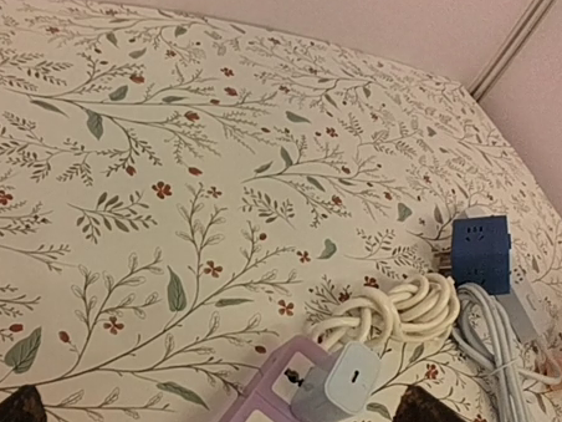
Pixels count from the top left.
Which way sideways should the dark blue cube socket move so that it sits halfway across the photo horizontally?
Answer:
left
Given that the dark blue cube socket won't move, must the light blue plug go left or right to reach it?
Answer:
right
Look at the dark blue cube socket. Is the light blue plug farther from the camera than that, or closer?
Answer:
closer
